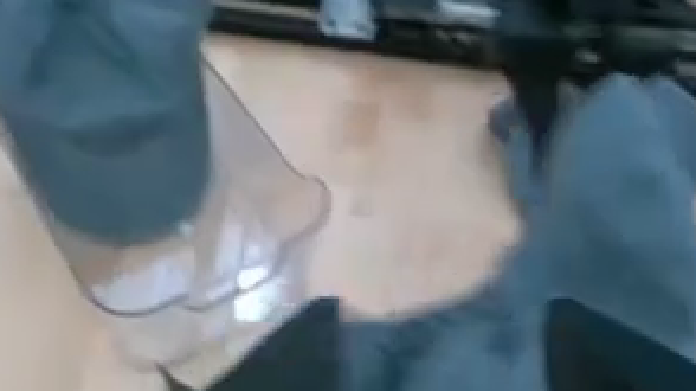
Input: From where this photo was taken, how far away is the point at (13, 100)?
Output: 51.3 cm.
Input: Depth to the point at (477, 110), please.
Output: 73.7 cm.
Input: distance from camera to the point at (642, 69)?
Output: 30.1 cm.
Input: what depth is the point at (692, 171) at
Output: 67.4 cm.
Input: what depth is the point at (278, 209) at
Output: 63.7 cm.
